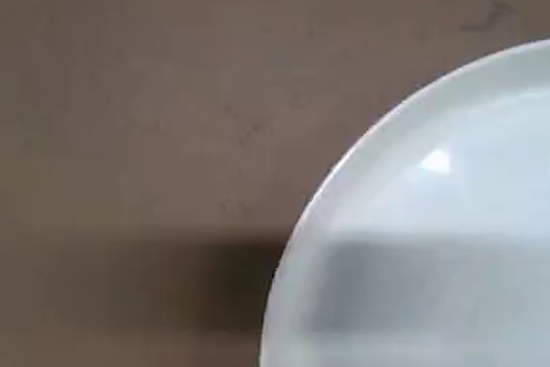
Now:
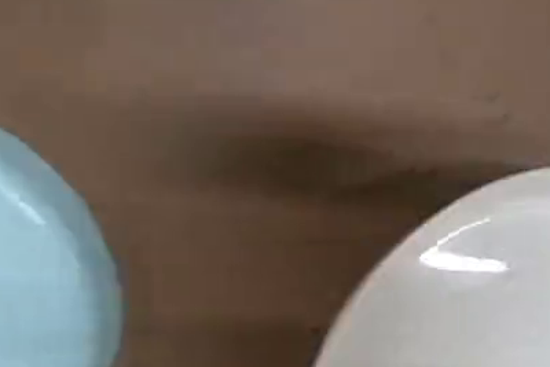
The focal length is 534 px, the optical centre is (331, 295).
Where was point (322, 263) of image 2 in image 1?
[246, 271]
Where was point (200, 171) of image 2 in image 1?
[36, 141]
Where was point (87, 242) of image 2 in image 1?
out of view
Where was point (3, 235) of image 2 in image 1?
out of view
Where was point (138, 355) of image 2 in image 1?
out of view
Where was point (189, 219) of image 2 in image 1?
[28, 221]
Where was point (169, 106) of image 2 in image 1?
out of view
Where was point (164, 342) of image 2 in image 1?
out of view
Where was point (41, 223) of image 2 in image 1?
out of view
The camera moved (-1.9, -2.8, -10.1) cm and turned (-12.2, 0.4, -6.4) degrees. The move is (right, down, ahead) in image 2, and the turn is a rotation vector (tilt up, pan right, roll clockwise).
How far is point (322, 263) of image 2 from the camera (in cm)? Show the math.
Match in image 1: (246, 271)
Lens distortion: small
Without the rotation = (246, 271) rotated by (12.2, -0.4, 6.4) degrees = (249, 144)
Shift in y = 144 − 263 = -119 px
Pixels from centre = 144 − 295 = -151 px
Depth = (focal length × move down − pixels from centre × move ahead) ÷ shift = (534 × (-2.8) − (-151) × (-10.1)) ÷ (-119) = (-1495.2 − 1525.1) ÷ (-119) = -3020.3 ÷ (-119) = 25.4 cm
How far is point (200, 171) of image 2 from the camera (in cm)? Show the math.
Match in image 1: (36, 141)
Lens distortion: small
Without the rotation = (36, 141) rotated by (12.2, -0.4, 6.4) degrees = (29, -30)
Shift in y = -30 − 171 = -201 px
Pixels from centre = -30 − 295 = -325 px
Depth = (focal length × move down − pixels from centre × move ahead) ÷ shift = (534 × (-2.8) − (-325) × (-10.1)) ÷ (-201) = (-1495.2 − 3282.5) ÷ (-201) = -4777.7 ÷ (-201) = 23.8 cm
